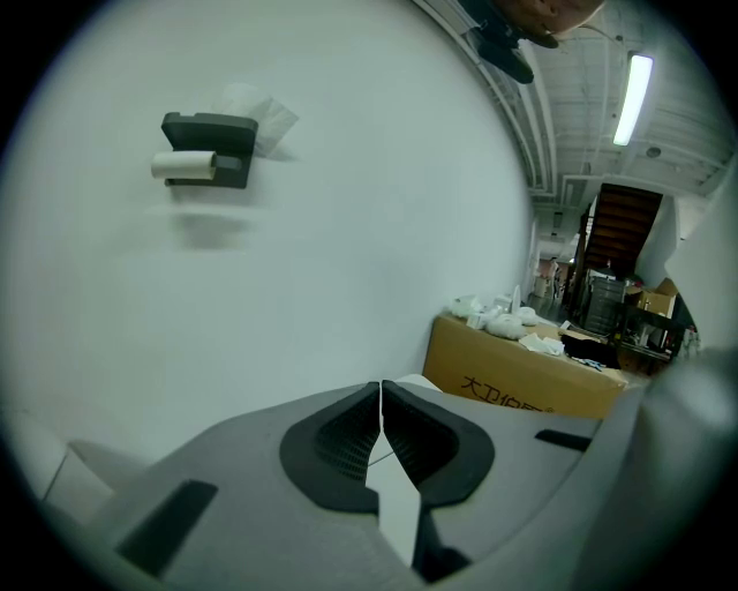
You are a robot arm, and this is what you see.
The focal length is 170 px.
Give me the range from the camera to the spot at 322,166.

I'd estimate 348 mm.

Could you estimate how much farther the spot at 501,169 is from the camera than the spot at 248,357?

Around 728 mm deeper.

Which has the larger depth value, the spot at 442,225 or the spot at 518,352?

The more distant is the spot at 442,225.

